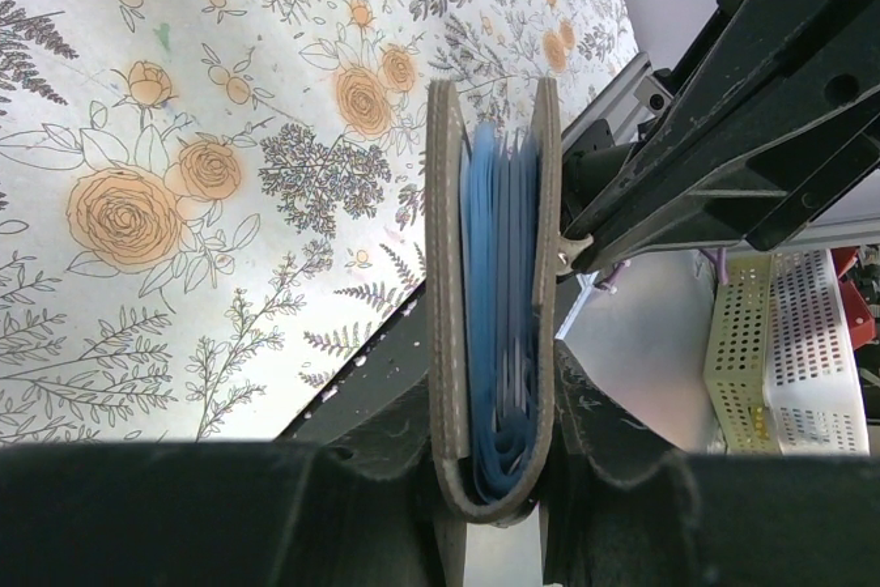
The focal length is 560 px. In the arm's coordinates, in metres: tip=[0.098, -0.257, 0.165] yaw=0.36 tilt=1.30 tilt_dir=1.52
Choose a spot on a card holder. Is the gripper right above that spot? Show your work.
Card holder: at (480, 509)
Where the gripper would land: (205, 367)
Offset right in the image ≈ -0.056 m, ignoring height (the point only appears right of the landing spot because of the viewpoint)
Offset up in the image ≈ -0.028 m
Image right, in the arm's axes = (cos(yaw), sin(yaw)) = (cos(0.36), sin(0.36)) = (0.936, 0.352)
Image up, in the arm's axes = (-sin(yaw), cos(yaw)) = (-0.352, 0.936)
Move = offset right × image right + offset up × image up = -0.056 × (0.936, 0.352) + (-0.028) × (-0.352, 0.936) = (-0.043, -0.046) m
New position = tip + move = (0.098, -0.257) + (-0.043, -0.046) = (0.055, -0.303) m
Distance to move = √((-0.043)² + (-0.046)²) = 0.063 m
Lined up (within 0.02 m)? 0.063 ≥ 0.02, so no
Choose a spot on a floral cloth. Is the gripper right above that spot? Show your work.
Floral cloth: at (192, 100)
Where the gripper would land: (205, 367)
Offset right in the image ≈ -0.020 m
Offset up in the image ≈ 0.113 m
Image right, in the arm's axes = (cos(yaw), sin(yaw)) = (cos(0.36), sin(0.36)) = (0.936, 0.352)
Image up, in the arm's axes = (-sin(yaw), cos(yaw)) = (-0.352, 0.936)
Move = offset right × image right + offset up × image up = -0.020 × (0.936, 0.352) + 0.113 × (-0.352, 0.936) = (-0.058, 0.099) m
New position = tip + move = (0.098, -0.257) + (-0.058, 0.099) = (0.040, -0.158) m
Distance to move = √((-0.058)² + 0.099²) = 0.115 m
Lined up (within 0.02 m)? 0.115 ≥ 0.02, so no
